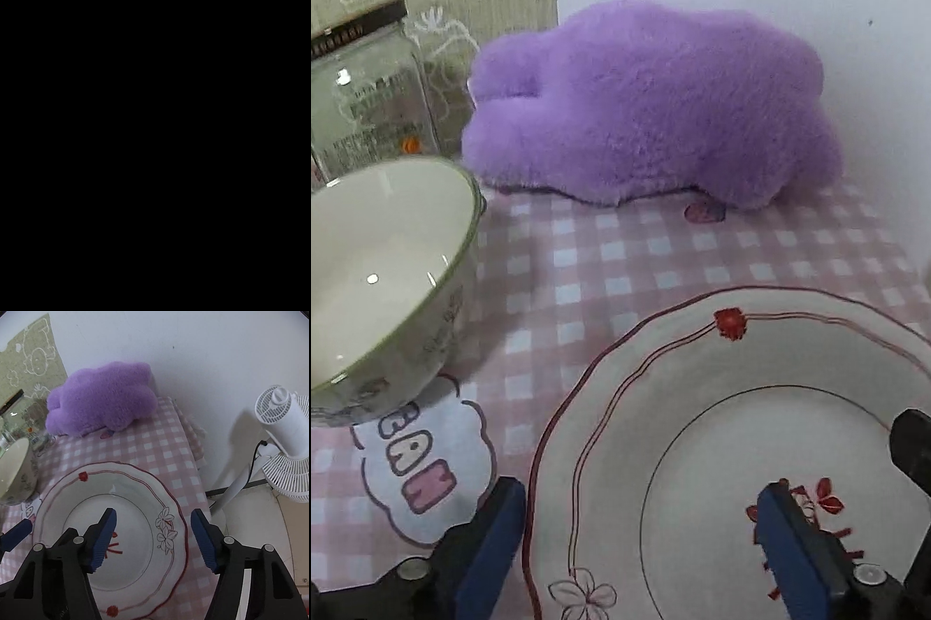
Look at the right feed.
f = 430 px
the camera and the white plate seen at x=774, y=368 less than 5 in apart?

no

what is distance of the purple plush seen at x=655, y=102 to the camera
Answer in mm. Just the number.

199

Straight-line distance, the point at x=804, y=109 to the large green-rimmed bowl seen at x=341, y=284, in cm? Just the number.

25.2

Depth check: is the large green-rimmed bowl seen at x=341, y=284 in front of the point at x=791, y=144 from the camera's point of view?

yes

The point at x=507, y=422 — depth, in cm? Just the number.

15.8

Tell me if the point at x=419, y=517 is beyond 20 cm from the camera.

no

